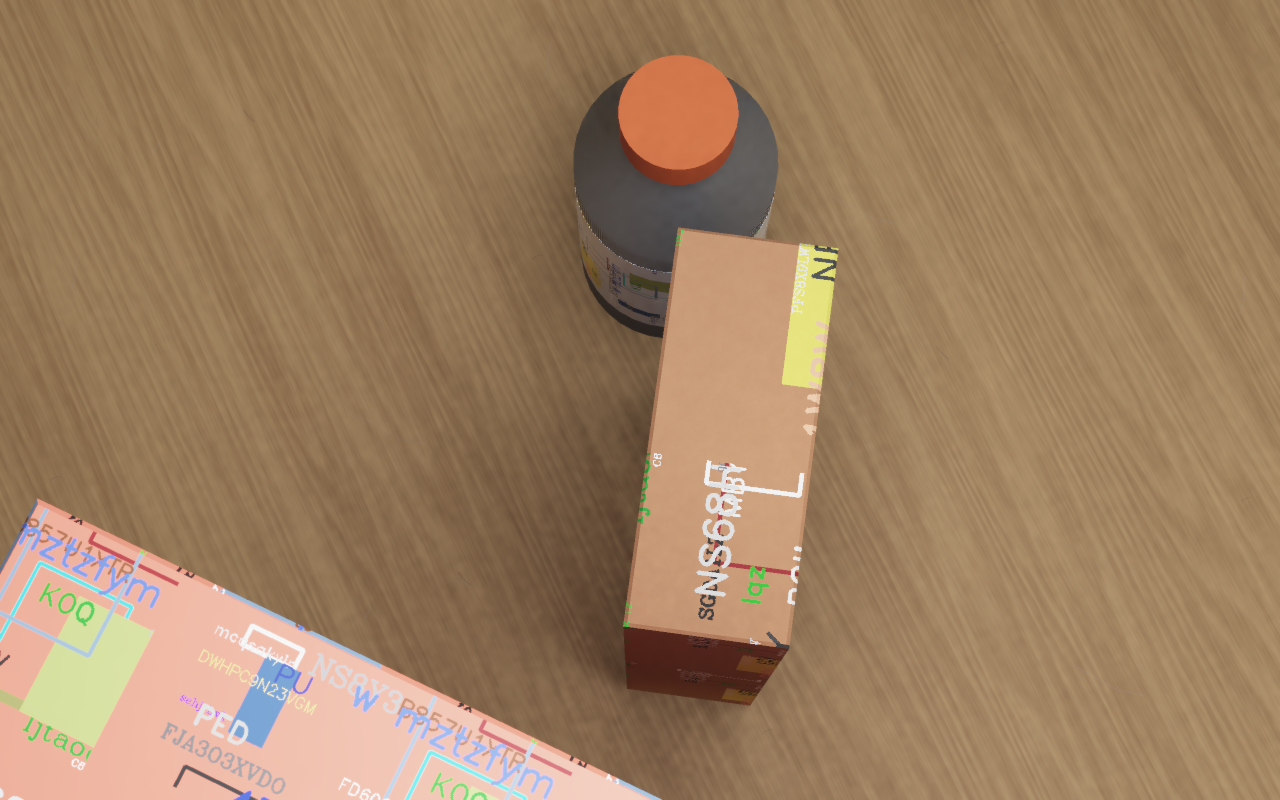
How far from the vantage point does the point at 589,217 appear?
603mm

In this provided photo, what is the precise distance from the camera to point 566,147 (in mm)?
698

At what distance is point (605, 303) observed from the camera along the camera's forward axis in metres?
0.678

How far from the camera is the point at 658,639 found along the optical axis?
0.509 meters

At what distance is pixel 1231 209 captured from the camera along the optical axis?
694mm

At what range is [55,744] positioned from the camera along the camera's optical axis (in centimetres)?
34.7

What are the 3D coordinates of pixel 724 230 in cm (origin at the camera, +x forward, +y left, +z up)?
(59.3, -2.2, 4.5)

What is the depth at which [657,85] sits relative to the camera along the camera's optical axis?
56.5cm

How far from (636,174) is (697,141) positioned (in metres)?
0.023

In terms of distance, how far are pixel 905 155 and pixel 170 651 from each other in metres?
0.398

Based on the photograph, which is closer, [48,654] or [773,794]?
[48,654]

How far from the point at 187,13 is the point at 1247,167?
33.3 centimetres

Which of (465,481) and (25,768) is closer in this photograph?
(25,768)

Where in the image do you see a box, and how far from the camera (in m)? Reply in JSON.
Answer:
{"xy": [727, 466], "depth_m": 0.498}

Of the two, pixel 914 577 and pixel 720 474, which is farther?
pixel 914 577

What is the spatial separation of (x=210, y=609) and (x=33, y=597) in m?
0.028

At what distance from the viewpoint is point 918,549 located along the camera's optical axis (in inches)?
26.48

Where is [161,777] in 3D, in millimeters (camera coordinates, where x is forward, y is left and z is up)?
(346, 73, -58)
